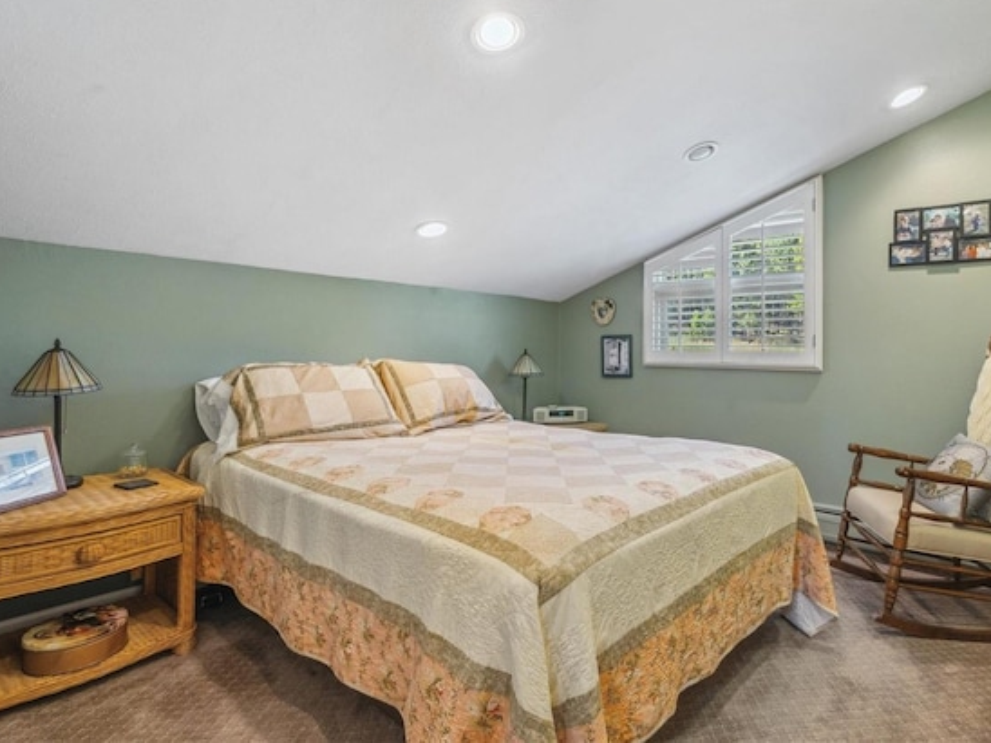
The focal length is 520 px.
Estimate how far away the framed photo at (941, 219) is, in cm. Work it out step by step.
Edge pixels: (921, 219), (960, 216)
Real size ≈ 21.6 cm
Size in the image = √((960 − 921)² + (219 − 216)²) = 39 px
Depth = focal length × real size ÷ size in the image = 520 × 21.6 ÷ 39 = 288.0 cm
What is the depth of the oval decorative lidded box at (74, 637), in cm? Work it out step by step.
Edge pixels: (21, 656), (128, 627)
Real size ≈ 37.0 cm
Size in the image = √((128 − 21)² + (656 − 627)²) = 111 px
Depth = focal length × real size ÷ size in the image = 520 × 37.0 ÷ 111 = 173.3 cm
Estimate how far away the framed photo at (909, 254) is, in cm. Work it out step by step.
Edge pixels: (888, 255), (926, 254)
Real size ≈ 22.1 cm
Size in the image = √((926 − 888)² + (255 − 254)²) = 38 px
Depth = focal length × real size ÷ size in the image = 520 × 22.1 ÷ 38 = 302.4 cm
